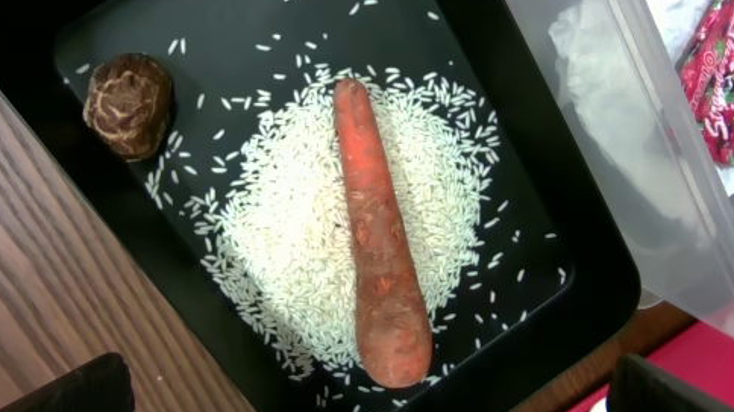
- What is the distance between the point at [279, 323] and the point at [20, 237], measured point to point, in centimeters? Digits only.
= 12.5
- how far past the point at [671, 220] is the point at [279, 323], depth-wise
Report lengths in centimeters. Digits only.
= 4.9
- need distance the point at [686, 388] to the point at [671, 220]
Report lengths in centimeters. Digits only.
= 14.9
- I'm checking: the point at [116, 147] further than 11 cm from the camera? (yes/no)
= Yes.
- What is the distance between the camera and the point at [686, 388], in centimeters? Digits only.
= 7.6
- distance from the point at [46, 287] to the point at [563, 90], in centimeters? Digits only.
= 25.6
